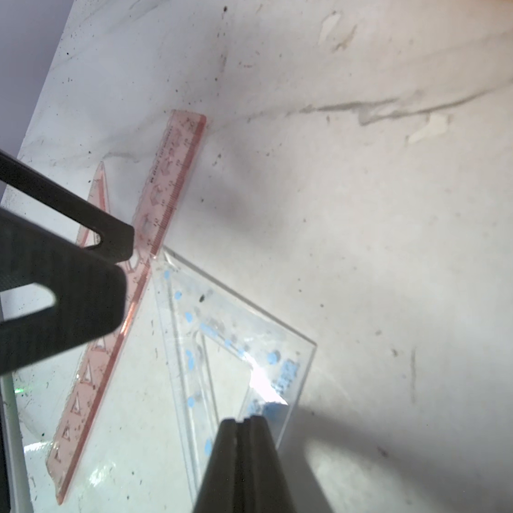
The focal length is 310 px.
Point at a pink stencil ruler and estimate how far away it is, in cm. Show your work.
Location: (183, 135)
Edges: (53, 481), (191, 112)
Size in pixels = √((191 - 53)² + (481 - 112)²) = 394 px
True size ≈ 20.9 cm
Distance = focal length × true size / size in pixels = 310 × 20.9 / 394 = 16.4 cm
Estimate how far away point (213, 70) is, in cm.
15.1
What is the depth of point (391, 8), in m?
0.10
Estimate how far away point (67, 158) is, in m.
0.26
